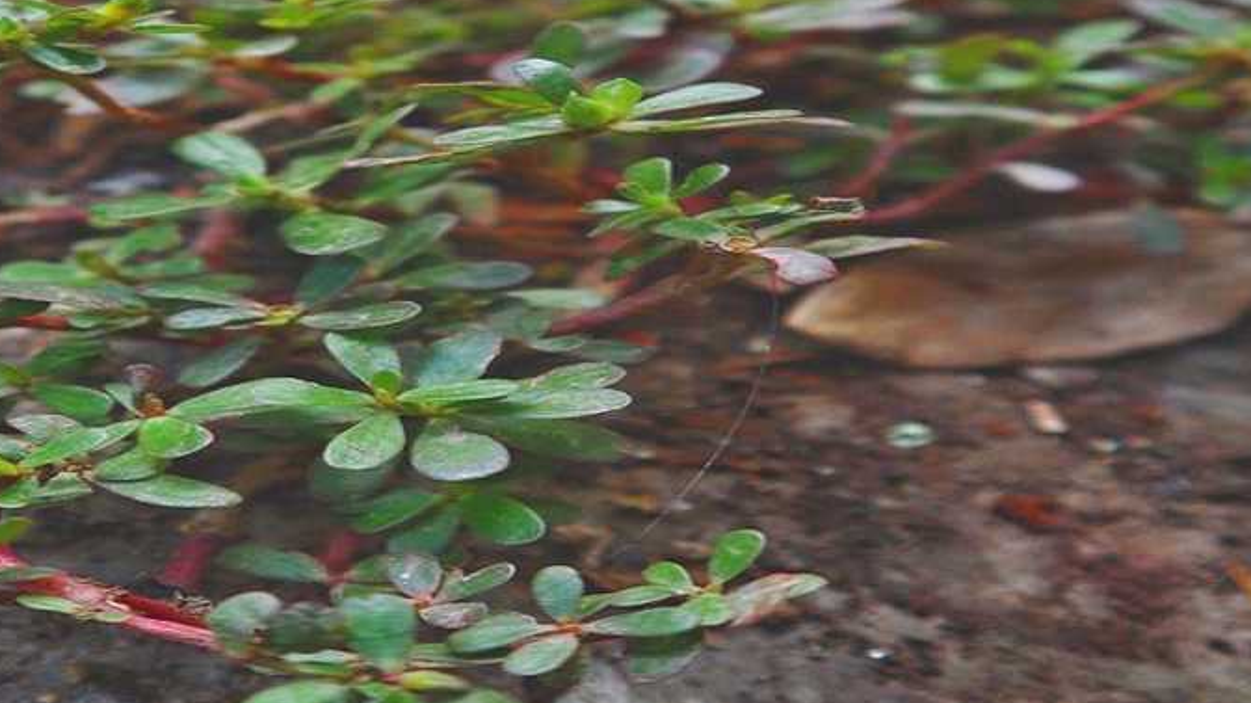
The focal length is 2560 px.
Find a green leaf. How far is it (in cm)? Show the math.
Position in the image: (272, 398)
Endpoints: (166, 410), (372, 398)
Span in pixels = √((372 − 166)² + (410 − 398)²) = 206 px
Real span ≈ 2.2 cm
Distance from the camera = focal length × real span ÷ span in pixels = 2560 × 2.2 ÷ 206 = 27.3 cm
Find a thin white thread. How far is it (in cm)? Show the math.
Position in the image: (720, 439)
Endpoints: (606, 562), (777, 294)
Span in pixels = √((777 − 606)² + (562 − 294)²) = 318 px
Real span ≈ 3.8 cm
Distance from the camera = focal length × real span ÷ span in pixels = 2560 × 3.8 ÷ 318 = 30.6 cm
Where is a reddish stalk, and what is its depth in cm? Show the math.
Position in the image: (1023, 151)
Endpoints: (863, 224), (1198, 75)
Span in pixels = √((1198 − 863)² + (224 − 75)²) = 367 px
Real span ≈ 4.7 cm
Distance from the camera = focal length × real span ÷ span in pixels = 2560 × 4.7 ÷ 367 = 32.8 cm
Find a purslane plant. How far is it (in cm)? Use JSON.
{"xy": [354, 185], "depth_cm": 32.4}
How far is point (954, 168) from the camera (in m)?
0.341
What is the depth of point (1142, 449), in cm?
30.3
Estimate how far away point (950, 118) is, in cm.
33.5
